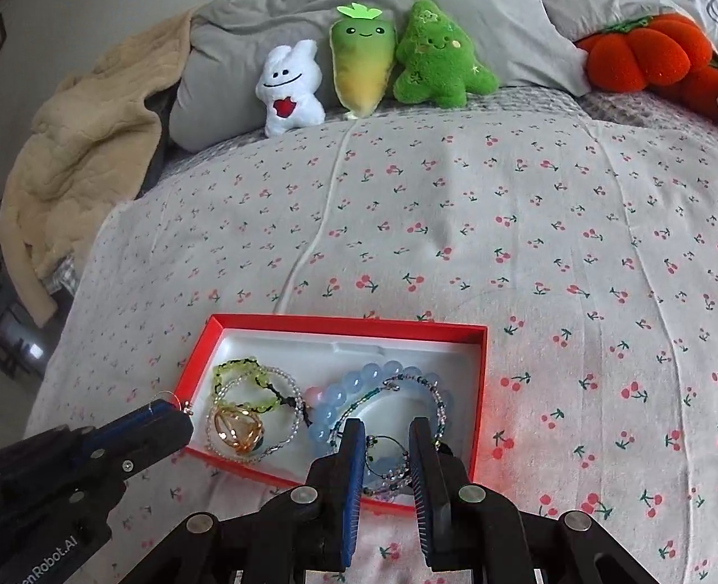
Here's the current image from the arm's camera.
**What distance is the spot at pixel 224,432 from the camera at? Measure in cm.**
17.5

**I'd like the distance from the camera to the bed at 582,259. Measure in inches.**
9.3

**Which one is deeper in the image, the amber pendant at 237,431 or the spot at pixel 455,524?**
amber pendant at 237,431

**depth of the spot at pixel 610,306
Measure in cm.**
19.7

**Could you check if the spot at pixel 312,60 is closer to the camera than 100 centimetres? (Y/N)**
Y.

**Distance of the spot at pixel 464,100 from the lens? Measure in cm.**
47.3

